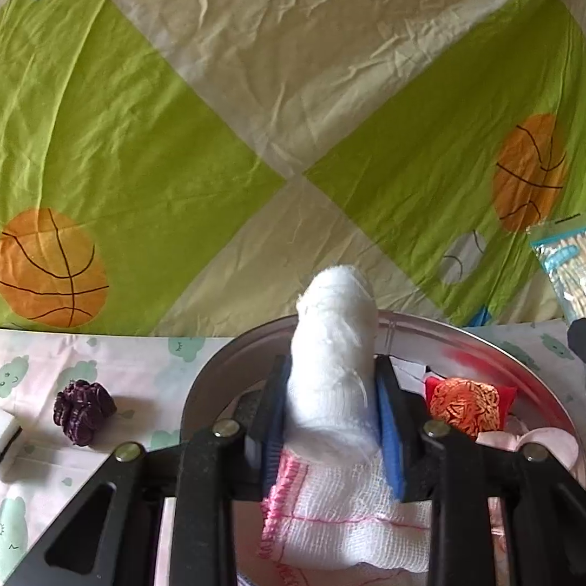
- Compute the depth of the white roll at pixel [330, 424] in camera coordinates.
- 8.8cm or so.
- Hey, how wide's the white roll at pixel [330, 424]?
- Looks like 2.7cm.
